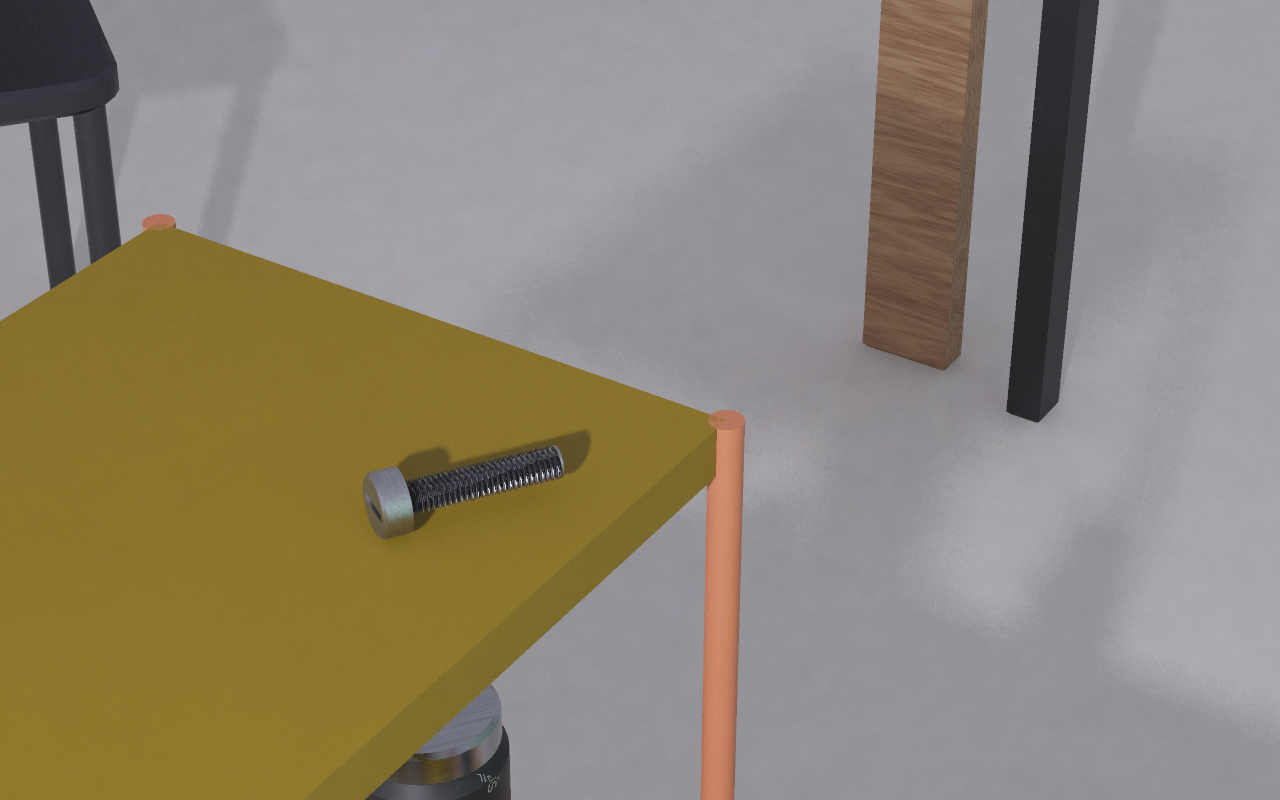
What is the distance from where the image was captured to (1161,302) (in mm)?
2877

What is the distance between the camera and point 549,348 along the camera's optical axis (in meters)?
2.797

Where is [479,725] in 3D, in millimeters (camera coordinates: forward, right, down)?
(1009, -58, 118)

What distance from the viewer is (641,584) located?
2465 mm

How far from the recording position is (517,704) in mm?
2324

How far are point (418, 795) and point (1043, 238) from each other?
5.457 feet

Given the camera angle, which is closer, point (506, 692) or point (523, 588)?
point (523, 588)

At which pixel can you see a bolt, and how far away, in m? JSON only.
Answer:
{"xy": [451, 487], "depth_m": 0.761}

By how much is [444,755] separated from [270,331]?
21.3cm

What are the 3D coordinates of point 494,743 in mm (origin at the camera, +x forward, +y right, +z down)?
(1014, -53, 126)

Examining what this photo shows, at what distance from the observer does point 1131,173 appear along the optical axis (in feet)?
10.212

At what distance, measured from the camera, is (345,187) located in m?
3.079

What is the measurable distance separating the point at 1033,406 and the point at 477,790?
1727mm

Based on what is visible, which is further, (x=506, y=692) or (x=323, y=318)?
(x=506, y=692)

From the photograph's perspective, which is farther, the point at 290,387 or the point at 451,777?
the point at 451,777

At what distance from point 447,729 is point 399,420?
0.747ft

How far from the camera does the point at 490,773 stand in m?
1.015

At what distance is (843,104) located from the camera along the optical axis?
10.673 ft
